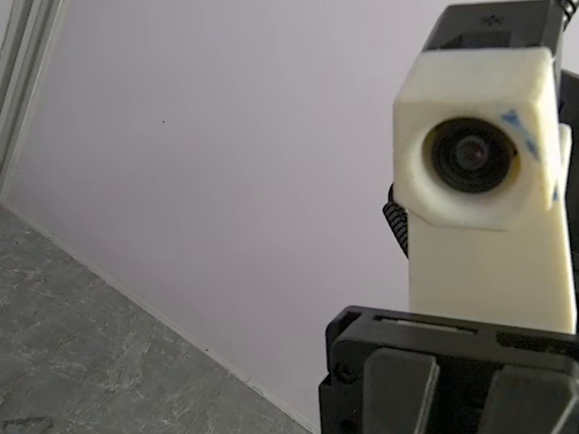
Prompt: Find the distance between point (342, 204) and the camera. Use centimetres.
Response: ~68.2 centimeters.

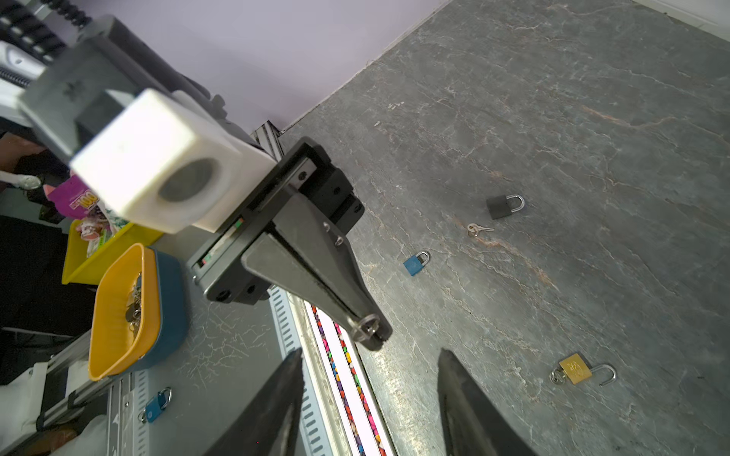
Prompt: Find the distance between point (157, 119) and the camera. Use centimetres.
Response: ~6.9 centimeters.

